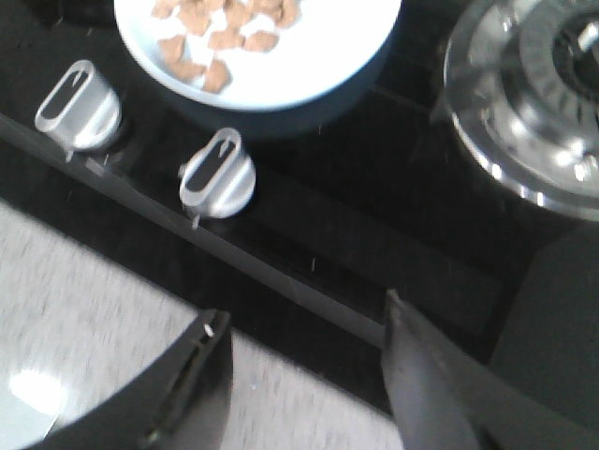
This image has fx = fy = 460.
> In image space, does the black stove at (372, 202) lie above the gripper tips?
Yes.
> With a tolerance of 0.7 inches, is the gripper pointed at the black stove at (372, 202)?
No
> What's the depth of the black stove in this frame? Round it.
Somewhere near 11 inches.
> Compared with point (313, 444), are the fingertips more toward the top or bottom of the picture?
The fingertips are nearer the top of the picture than point (313, 444).
